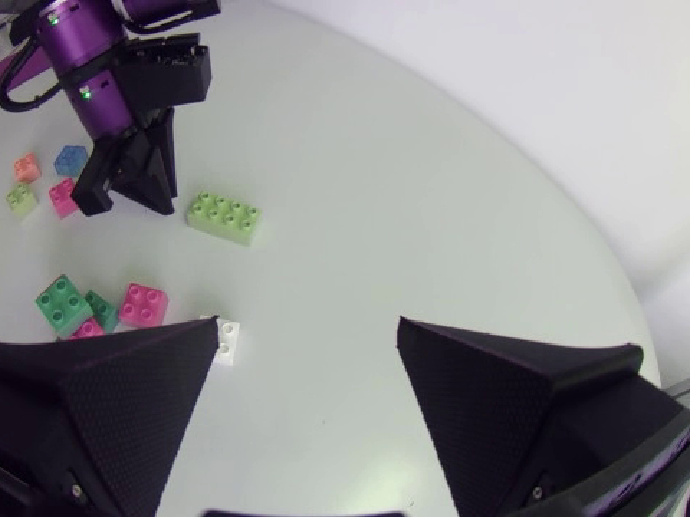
Question: I'd like the distance from the camera to the spot at (465,398). Give it in cm.
Answer: Approx. 7.0 cm

Question: Is the spot at (439,253) less than 70 cm away from where the picture was taken?
Answer: Yes

Question: What's the camera's distance to the spot at (352,427)? Give it in cm.
Answer: Approx. 23.6 cm

Question: The spot at (538,191) from the spot at (465,398), distance? Give it in cm.
Answer: Approx. 56.0 cm

Question: What is the distance between the camera and the spot at (352,115)? Give it in cm.
Answer: Approx. 44.6 cm

Question: Is the distance from the camera to the spot at (291,234) smaller than the distance from the camera to the spot at (518,440)?
Answer: No

